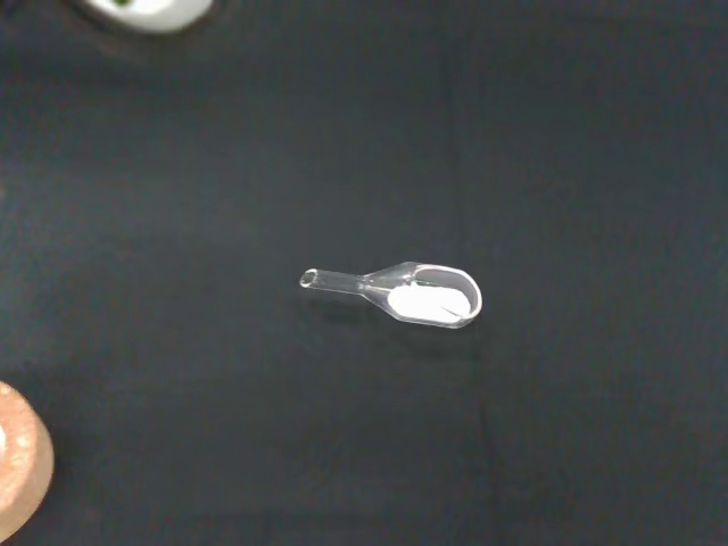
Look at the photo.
How far away from the viewer does the surface at (120,90) sit? Use cm. Don't use digits. forty-eight centimetres
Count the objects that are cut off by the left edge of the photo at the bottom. There is one object cut off there.
How far from the camera would you say the surface at (551,42) is? Use cm. Don't use digits. fifty-six centimetres
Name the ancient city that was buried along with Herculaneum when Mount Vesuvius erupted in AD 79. Pompeii
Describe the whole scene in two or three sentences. A clear, scoop-shaped vessel with a narrow tubular end lies on a dark surface, holding something white. Part of a rounded white object shows at the top left, and part of a rounded orange-brown object shows at the bottom left.
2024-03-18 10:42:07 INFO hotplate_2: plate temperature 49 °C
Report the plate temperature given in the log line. 49 °C
Compute the depth of the surface at (160,196) in camera coordinates. Use cm. Don't use digits. forty-three centimetres
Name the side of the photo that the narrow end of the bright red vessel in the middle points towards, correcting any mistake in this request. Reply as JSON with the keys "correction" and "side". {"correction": "The vessel in the middle is clear, not bright red.", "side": "left"}
nearer the camera? the surface at (342,125) or the weighing funnel seen at (421,294) the weighing funnel seen at (421,294)
